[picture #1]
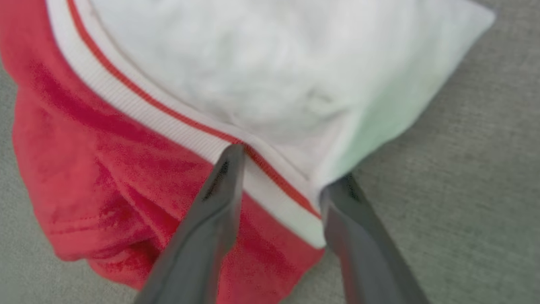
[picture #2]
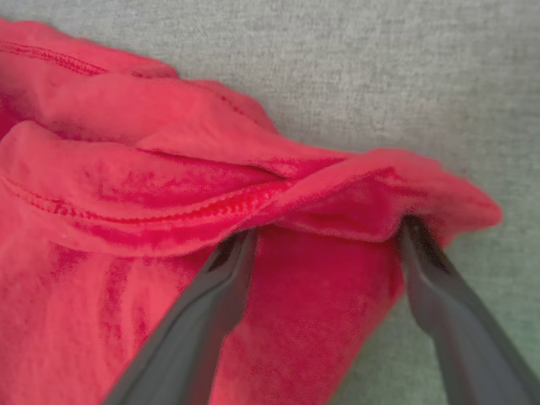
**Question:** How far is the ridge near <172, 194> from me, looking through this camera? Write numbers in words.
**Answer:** four inches

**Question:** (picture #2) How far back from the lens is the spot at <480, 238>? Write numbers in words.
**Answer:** four inches

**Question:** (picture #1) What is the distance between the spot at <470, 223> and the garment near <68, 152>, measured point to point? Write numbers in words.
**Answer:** six inches

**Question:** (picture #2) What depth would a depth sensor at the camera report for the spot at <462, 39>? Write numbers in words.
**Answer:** four inches

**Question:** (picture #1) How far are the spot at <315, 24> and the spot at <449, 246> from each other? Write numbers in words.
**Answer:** four inches

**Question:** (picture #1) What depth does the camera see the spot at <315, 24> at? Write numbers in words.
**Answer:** three inches

